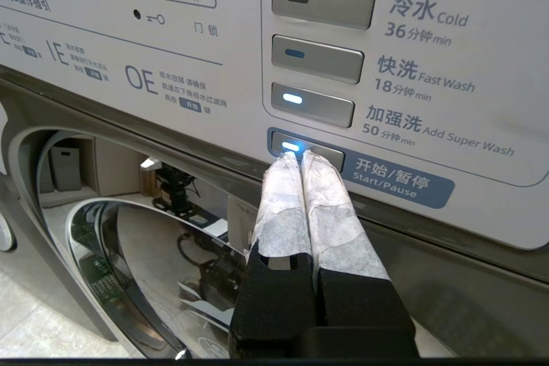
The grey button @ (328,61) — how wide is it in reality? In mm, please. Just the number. 11
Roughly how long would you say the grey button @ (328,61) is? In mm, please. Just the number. 35
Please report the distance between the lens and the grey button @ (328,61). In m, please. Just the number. 0.12
